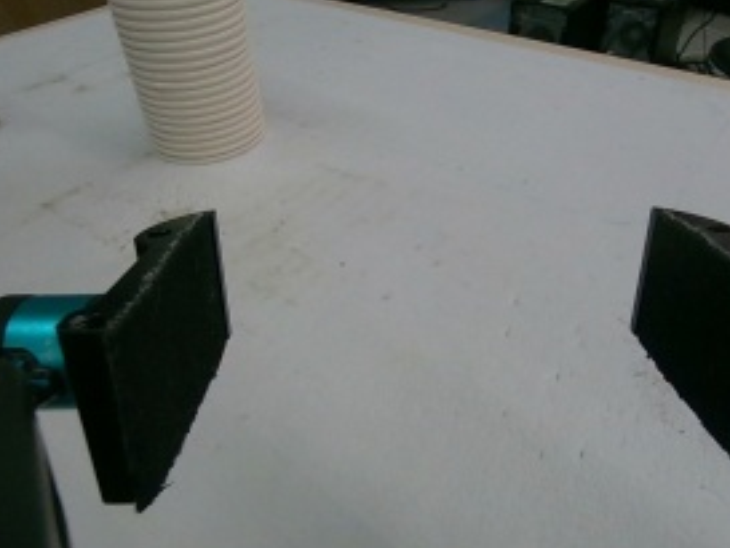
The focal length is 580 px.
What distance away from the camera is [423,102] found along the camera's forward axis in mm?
405

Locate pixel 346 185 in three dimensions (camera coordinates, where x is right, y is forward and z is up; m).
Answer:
(-0.010, 0.328, 0.050)

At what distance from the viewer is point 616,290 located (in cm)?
25.0

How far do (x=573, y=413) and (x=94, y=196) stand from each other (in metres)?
0.279

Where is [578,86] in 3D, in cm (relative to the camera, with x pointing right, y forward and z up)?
(15.4, 41.2, 13.4)

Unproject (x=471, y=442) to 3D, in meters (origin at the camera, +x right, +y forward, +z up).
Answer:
(0.037, 0.198, -0.058)

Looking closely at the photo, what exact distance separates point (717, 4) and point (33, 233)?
256.6cm

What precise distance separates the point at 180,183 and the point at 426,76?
20.8 centimetres

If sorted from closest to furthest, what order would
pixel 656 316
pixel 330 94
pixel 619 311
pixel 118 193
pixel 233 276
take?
pixel 656 316 < pixel 619 311 < pixel 233 276 < pixel 118 193 < pixel 330 94

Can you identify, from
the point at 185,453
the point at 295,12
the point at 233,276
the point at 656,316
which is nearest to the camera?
the point at 656,316

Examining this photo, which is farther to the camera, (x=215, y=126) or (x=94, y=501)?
(x=215, y=126)

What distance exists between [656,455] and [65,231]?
11.56 inches

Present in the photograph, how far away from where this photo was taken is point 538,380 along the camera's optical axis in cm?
21.6

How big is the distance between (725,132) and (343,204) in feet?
0.797

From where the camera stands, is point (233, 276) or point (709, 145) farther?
point (709, 145)

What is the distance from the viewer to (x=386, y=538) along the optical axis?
175 mm

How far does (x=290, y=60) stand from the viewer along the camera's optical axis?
1.582ft

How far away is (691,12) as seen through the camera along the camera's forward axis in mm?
1770

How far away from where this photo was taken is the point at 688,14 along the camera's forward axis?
173.4 cm

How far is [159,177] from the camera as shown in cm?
34.7

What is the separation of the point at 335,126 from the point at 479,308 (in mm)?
190

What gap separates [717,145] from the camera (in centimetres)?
34.0

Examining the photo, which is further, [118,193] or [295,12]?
[295,12]
